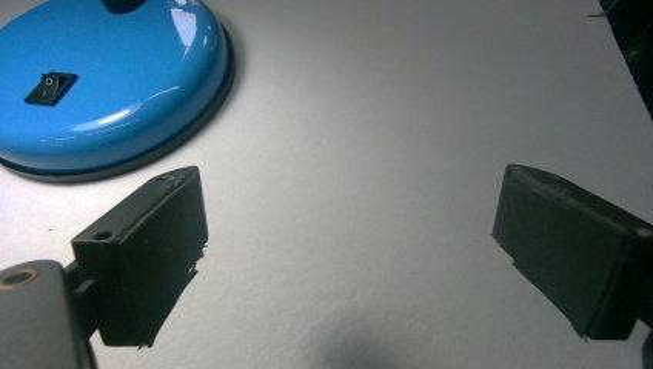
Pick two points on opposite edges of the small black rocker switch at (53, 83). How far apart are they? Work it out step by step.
Real size ≈ 2.0 cm
Opposite edges: (36, 104), (63, 72)
Size in pixels = √((63 - 36)² + (104 - 72)²) = 42 px
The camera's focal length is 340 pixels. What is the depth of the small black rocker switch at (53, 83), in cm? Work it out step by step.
Depth = focal length · real size / size in pixels = 340 · 2.0 / 42 = 16.2 cm
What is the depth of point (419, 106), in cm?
17.7
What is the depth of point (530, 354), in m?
0.115
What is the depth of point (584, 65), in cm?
18.9
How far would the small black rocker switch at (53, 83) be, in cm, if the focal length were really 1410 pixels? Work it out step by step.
Depth = focal length · real size / size in pixels = 1410 · 2.0 / 42 = 67.1 cm
